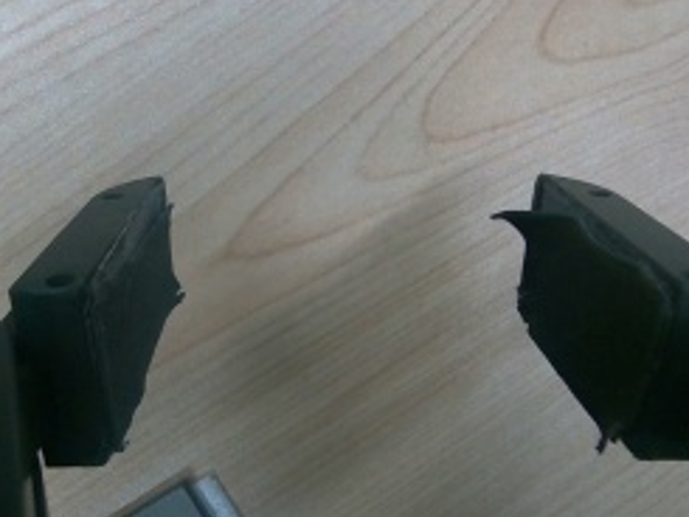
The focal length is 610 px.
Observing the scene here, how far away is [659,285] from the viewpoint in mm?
75

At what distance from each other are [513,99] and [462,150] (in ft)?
0.049

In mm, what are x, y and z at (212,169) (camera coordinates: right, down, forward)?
(-27, -18, 123)

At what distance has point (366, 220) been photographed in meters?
0.125

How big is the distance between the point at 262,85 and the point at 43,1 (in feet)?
0.158

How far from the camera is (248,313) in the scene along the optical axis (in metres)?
0.124

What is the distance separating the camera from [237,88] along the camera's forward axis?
0.123 meters

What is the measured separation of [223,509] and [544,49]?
0.115 meters

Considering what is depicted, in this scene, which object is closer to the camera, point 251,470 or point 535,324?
point 535,324

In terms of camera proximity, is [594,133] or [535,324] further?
[594,133]

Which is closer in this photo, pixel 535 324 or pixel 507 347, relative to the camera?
pixel 535 324

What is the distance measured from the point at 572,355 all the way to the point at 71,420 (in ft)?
0.229

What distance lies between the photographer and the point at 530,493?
0.427 feet

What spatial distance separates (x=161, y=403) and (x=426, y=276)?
2.35 inches

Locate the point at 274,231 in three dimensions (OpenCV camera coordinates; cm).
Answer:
(-1.5, -0.6, 12.4)

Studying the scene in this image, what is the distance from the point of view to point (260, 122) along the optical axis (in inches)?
4.85

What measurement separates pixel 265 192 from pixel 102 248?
49 mm

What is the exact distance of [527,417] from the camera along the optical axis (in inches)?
5.10

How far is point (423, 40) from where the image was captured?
125mm

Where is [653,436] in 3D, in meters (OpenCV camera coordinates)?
(0.039, 0.022, 0.079)

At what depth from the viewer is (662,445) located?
0.080 metres
